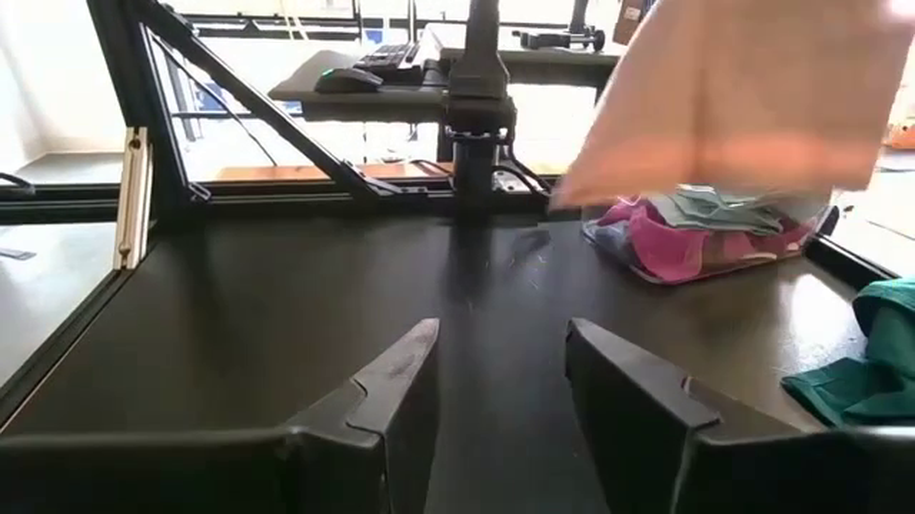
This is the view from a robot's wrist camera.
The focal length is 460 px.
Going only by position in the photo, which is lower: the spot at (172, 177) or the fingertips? In the photo, the fingertips appear lower than the spot at (172, 177).
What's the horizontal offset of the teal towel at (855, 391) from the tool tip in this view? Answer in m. About 0.27 metres to the right, I think.
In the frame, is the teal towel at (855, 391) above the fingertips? No.
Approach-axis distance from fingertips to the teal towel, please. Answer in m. It's 0.18 metres.
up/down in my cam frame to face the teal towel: Go down to aim at the teal towel.
